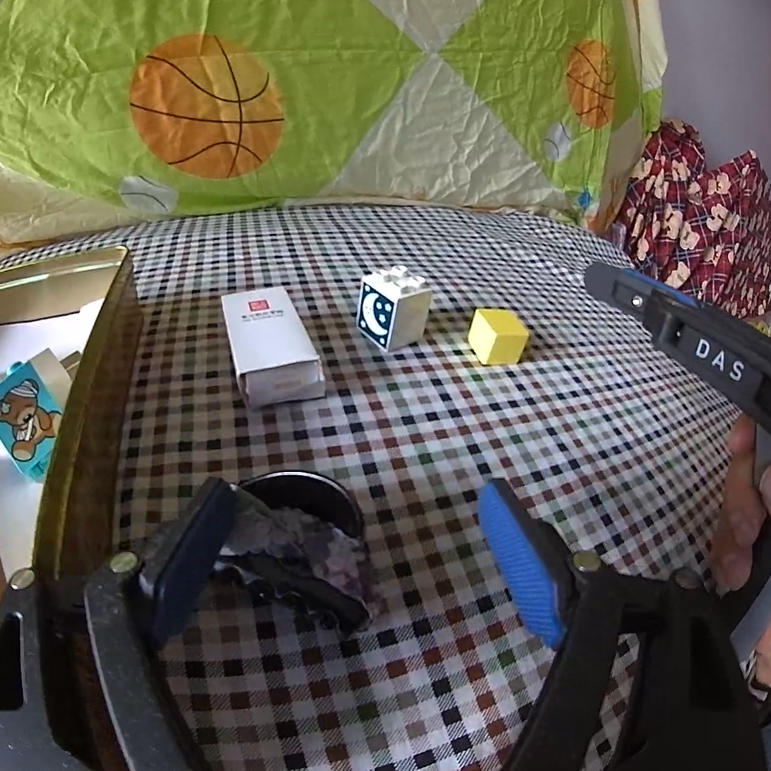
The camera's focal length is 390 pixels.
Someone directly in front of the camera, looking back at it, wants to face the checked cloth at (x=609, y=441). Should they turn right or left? Left.
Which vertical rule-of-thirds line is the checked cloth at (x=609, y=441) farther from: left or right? Left.
